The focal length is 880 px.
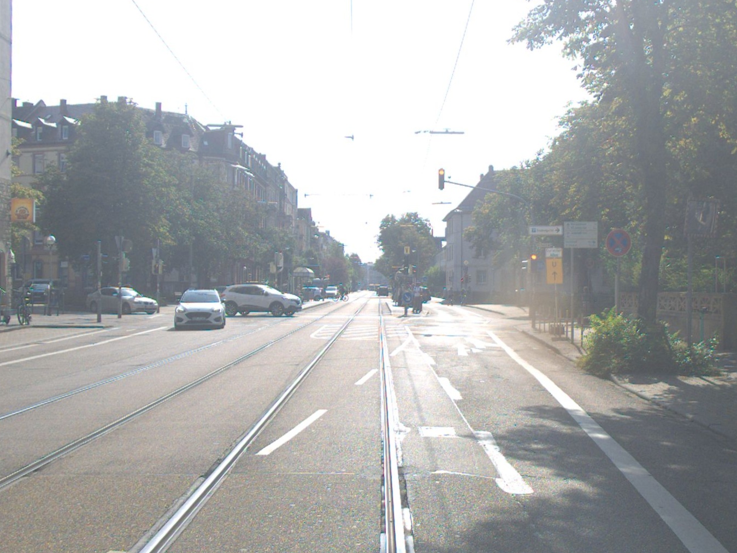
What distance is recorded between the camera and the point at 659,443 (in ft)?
30.6

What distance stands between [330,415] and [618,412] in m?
3.90

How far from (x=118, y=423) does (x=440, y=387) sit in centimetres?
528

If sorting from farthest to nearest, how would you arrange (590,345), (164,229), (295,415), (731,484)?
(164,229), (590,345), (295,415), (731,484)

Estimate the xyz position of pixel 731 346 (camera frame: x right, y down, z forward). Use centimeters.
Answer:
(937, 171, 2218)

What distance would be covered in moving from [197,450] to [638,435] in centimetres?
487

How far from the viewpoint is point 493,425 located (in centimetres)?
1009

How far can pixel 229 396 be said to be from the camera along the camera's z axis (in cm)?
1265

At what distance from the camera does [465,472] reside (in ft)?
24.4

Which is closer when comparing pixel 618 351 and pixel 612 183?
pixel 618 351

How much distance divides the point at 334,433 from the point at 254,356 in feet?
36.1

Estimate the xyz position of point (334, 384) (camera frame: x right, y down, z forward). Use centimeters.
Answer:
(-54, 165, 1424)

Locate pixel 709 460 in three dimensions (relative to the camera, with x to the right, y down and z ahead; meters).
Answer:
(3.32, 1.71, 8.38)

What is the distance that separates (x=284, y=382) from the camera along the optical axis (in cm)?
1464

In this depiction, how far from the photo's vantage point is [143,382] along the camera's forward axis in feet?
48.0

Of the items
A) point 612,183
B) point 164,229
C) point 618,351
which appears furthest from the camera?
point 164,229

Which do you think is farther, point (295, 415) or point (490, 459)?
point (295, 415)

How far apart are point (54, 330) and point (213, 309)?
602cm

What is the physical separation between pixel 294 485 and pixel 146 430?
3198mm

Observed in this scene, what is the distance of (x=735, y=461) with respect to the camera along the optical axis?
8391 mm

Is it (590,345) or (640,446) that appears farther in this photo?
(590,345)

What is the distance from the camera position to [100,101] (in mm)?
59455

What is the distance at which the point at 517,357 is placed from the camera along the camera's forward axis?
70.5 feet
